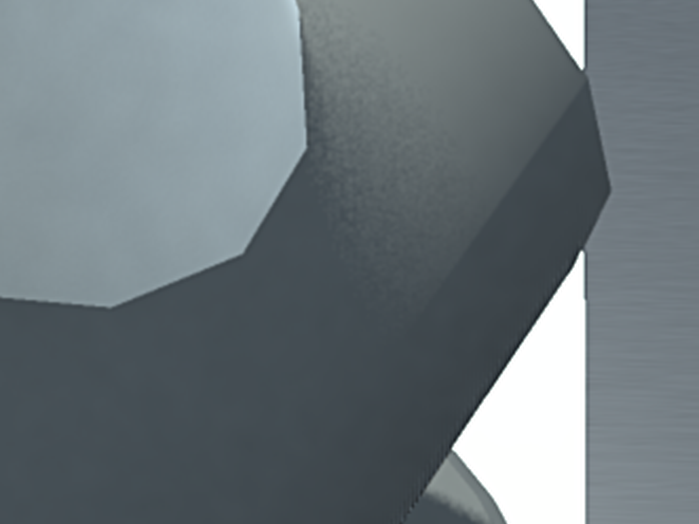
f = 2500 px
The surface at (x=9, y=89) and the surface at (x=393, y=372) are 8 centimeters apart.
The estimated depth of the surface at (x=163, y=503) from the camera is 31 centimeters.
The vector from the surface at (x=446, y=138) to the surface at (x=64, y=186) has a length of 7 centimeters.
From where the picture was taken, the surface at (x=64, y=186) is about 30 centimeters away.
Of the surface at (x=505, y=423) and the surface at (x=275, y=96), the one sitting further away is the surface at (x=505, y=423).
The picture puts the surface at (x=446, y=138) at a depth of 34 centimeters.
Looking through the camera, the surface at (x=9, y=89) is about 29 centimeters away.
